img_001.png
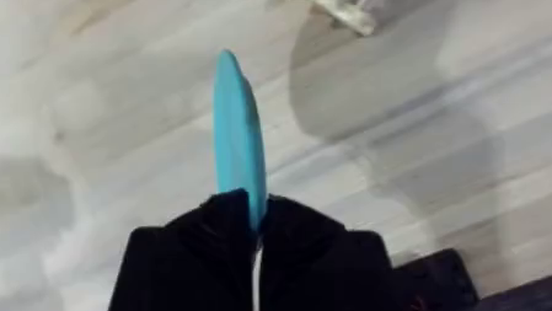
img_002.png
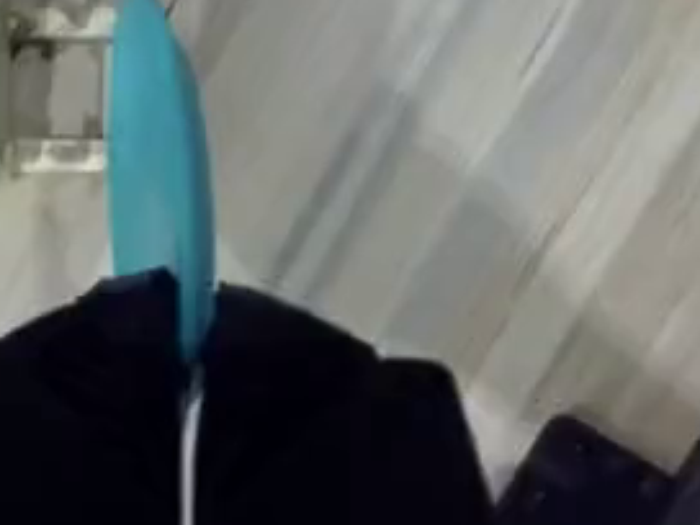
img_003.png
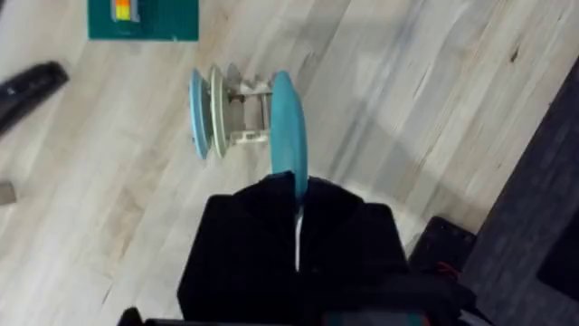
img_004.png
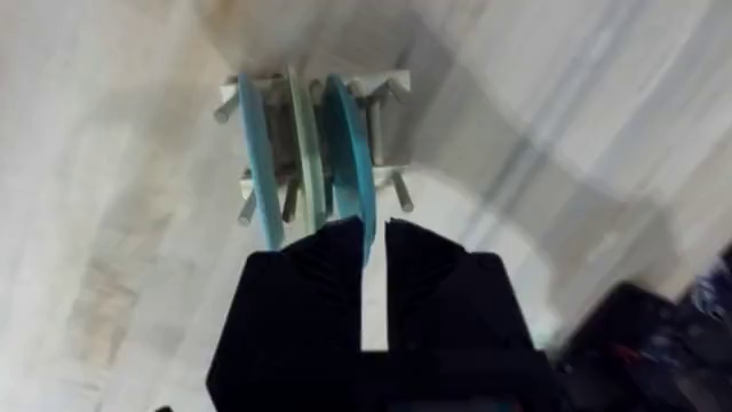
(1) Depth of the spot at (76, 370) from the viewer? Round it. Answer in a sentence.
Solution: From the lens, the spot at (76, 370) is about 38 centimeters away.
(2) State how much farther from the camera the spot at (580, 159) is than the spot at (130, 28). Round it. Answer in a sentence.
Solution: The difference in camera distance, the spot at (580, 159) minus the spot at (130, 28), is 6 centimeters.
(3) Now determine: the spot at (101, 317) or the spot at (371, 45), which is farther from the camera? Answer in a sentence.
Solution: Given the spot at (101, 317) and the spot at (371, 45), the farther one from the lens is the spot at (101, 317).
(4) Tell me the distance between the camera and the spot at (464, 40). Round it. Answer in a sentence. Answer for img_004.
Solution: The estimated depth of the spot at (464, 40) from the camera is 29 centimeters.
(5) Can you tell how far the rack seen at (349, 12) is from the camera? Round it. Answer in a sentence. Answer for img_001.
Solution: The rack seen at (349, 12) is at a depth of 44 centimeters.
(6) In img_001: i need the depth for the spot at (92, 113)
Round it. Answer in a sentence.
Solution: Along the camera's viewing axis, the spot at (92, 113) is 50 centimeters out.
